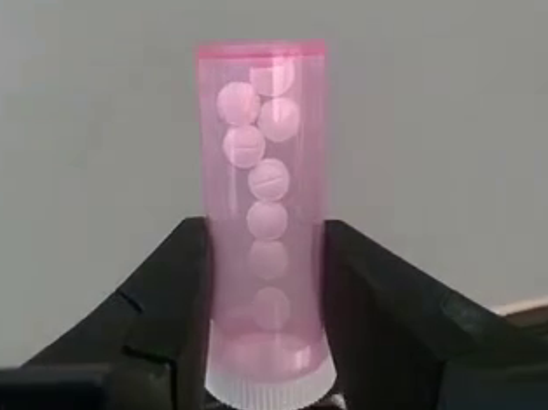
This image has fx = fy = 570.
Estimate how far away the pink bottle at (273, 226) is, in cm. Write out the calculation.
Physical size ≈ 1.9 cm
Opposite edges: (210, 228), (322, 225)
Size in the image = √((322 − 210)² + (228 − 225)²) = 112 px
Depth = focal length × physical size / size in the image = 570 × 1.9 / 112 = 9.7 cm
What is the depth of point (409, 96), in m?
0.198
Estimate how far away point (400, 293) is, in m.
0.076
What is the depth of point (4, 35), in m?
0.198
